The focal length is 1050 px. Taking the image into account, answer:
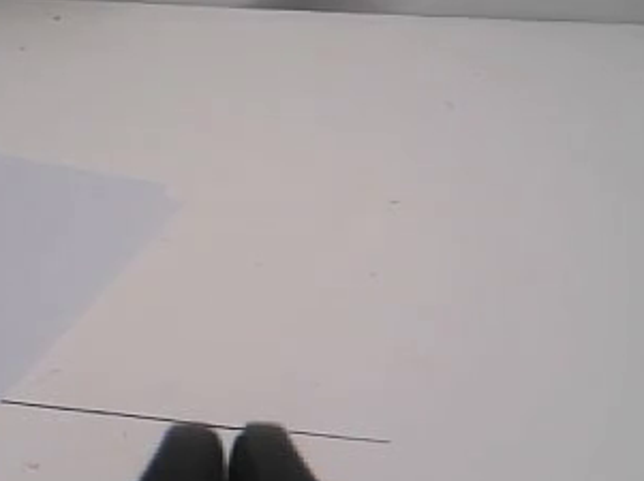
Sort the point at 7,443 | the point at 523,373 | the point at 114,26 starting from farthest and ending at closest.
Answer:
the point at 114,26, the point at 523,373, the point at 7,443

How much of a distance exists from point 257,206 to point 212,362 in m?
0.116

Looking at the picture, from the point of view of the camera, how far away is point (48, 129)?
1.807 feet

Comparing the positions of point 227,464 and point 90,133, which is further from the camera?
point 90,133

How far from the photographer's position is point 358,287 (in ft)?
1.450

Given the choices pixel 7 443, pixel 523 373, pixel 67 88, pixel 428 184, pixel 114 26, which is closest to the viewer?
pixel 7 443

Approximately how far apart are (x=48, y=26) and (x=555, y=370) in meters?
0.416

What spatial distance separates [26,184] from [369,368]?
205 mm

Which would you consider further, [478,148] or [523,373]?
[478,148]

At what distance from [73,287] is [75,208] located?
0.064 metres

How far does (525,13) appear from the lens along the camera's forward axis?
688mm

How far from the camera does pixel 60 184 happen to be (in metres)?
0.503

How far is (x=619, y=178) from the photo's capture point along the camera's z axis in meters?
0.526

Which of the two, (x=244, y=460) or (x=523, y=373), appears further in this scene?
(x=523, y=373)

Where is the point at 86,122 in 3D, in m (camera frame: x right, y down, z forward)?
(-0.126, -0.064, 0.559)

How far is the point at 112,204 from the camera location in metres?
0.489

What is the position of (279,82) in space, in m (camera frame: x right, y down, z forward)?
(-0.025, -0.091, 0.609)

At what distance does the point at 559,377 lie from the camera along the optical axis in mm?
400

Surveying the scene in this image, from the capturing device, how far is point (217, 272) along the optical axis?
44.7 cm

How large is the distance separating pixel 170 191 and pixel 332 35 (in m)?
0.211

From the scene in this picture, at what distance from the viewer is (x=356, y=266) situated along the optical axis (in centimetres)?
45.5

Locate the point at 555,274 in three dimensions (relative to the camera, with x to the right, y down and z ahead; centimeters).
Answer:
(9.7, 1.4, 45.5)

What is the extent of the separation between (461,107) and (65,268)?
0.247 metres
